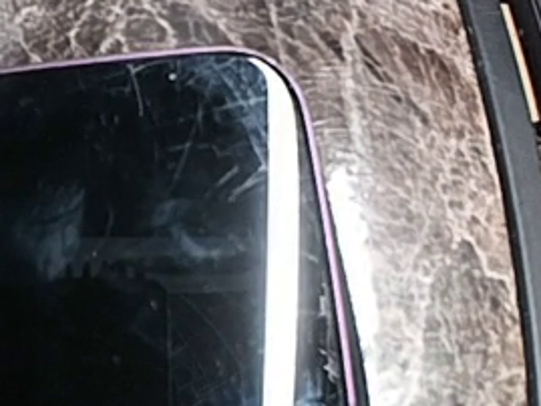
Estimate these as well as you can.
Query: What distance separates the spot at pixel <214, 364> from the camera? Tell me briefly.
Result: About 3.6 inches.
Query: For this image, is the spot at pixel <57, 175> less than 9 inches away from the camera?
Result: yep
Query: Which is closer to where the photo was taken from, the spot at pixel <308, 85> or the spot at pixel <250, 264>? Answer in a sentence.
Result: The spot at pixel <250, 264> is in front.
